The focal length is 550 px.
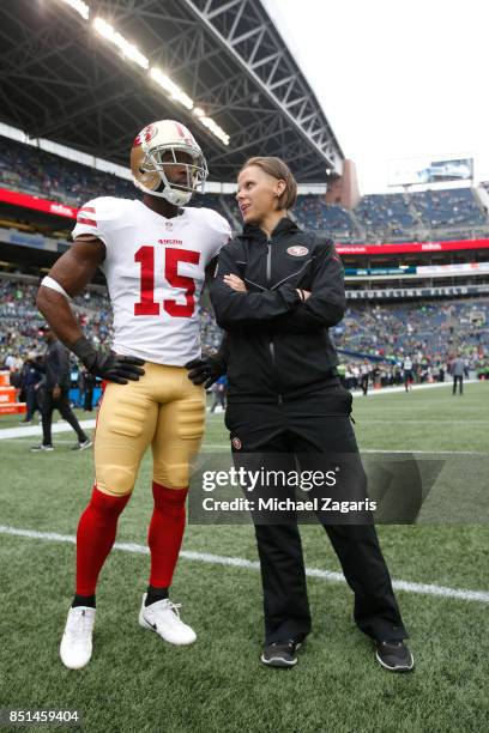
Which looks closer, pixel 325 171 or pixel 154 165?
pixel 154 165

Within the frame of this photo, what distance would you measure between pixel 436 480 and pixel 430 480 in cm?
29

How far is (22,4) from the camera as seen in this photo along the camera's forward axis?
19891 mm

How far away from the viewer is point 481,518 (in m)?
3.75

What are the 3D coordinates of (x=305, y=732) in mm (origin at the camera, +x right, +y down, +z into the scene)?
(172, 1040, 1549)

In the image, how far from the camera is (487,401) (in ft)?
46.9

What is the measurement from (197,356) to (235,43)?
2459cm

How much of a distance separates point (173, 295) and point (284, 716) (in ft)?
5.02

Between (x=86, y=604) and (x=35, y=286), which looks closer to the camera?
(x=86, y=604)

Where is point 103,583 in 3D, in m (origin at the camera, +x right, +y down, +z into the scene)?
(-0.71, 1.09, 2.73)

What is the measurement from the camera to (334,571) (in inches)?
112

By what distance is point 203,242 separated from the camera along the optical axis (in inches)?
91.5

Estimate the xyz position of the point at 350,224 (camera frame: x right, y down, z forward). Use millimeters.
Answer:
(9405, -12593, 48344)

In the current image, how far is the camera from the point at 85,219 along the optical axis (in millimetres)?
2141

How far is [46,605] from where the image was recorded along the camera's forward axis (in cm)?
247

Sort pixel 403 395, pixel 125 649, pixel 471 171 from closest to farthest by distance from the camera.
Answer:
pixel 125 649, pixel 403 395, pixel 471 171

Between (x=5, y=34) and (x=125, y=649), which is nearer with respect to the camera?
(x=125, y=649)

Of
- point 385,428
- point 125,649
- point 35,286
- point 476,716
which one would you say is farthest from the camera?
point 35,286

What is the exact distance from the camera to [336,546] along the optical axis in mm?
2055

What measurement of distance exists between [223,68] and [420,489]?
90.9 feet

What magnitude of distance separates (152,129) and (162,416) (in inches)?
46.8

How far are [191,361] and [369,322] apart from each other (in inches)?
1776

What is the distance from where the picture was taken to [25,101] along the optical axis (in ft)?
93.1
